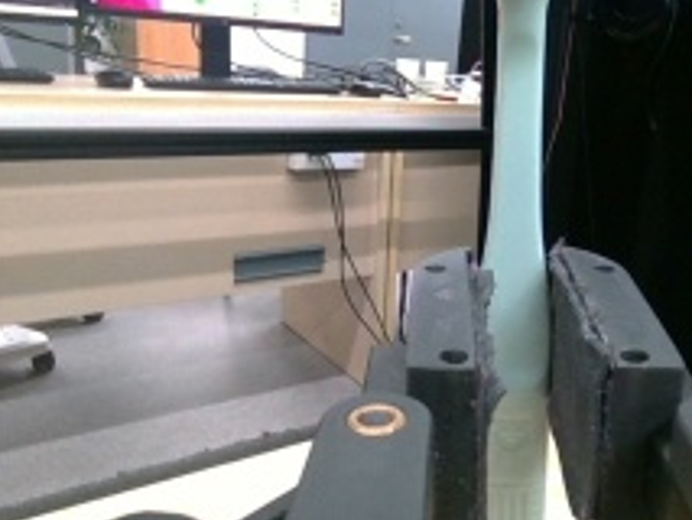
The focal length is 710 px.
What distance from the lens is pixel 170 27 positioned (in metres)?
1.78

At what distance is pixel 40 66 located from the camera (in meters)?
1.71

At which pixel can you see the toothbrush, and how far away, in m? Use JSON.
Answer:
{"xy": [518, 173], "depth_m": 0.094}

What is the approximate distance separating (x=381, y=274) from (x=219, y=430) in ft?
1.71

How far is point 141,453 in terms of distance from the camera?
5.115 ft

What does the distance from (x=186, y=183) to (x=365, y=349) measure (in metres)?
0.64

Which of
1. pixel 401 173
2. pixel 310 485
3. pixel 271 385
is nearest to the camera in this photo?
pixel 310 485

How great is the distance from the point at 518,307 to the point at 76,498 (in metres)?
1.49

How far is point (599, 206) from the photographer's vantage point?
60.30 inches

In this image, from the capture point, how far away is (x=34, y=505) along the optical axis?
1.39 meters

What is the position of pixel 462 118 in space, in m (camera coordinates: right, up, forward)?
(0.245, 0.291, 1.433)

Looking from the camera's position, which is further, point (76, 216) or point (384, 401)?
point (76, 216)

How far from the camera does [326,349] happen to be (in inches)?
79.88

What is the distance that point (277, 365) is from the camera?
1.98 meters

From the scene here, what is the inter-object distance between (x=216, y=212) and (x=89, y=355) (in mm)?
767

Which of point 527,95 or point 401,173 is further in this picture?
point 401,173

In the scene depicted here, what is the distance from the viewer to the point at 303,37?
6.395 ft

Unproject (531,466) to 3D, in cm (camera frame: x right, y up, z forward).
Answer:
(2.8, -3.2, 10.4)
